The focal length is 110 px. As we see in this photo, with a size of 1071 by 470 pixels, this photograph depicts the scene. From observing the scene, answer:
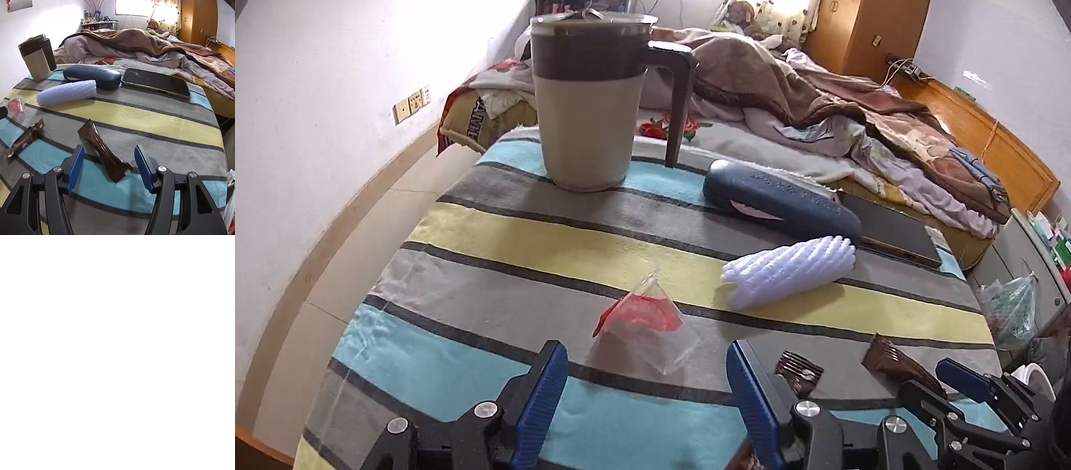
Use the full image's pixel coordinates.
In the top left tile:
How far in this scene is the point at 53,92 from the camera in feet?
0.537

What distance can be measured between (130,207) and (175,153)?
86mm

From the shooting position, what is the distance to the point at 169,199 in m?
0.047

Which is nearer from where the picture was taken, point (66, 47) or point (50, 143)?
point (50, 143)

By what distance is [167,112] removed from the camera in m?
0.176

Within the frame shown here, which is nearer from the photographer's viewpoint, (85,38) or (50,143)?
(50,143)

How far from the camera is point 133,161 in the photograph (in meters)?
0.122

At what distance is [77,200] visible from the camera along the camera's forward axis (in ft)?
0.291

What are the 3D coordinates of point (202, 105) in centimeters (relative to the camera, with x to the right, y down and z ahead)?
(19.0, -2.9, 19.4)

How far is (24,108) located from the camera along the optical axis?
18.0cm

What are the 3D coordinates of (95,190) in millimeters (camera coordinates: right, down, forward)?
(-21, 78, 98)

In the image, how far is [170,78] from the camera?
0.787 feet

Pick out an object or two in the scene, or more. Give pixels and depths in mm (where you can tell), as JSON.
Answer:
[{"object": "bed", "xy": [147, 41], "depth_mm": 623}, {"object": "white foam sleeve", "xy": [67, 93], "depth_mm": 169}, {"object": "dark blue glasses case", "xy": [92, 76]}, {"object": "brown snack wrapper", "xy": [105, 153], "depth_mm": 113}, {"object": "tablet", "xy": [156, 84], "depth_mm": 220}]

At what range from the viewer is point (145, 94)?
20.5 cm

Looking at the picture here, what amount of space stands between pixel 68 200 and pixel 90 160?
5.5 centimetres

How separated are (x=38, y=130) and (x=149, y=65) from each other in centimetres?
62.6

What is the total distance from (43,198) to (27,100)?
0.216m

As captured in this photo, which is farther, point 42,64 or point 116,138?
point 42,64
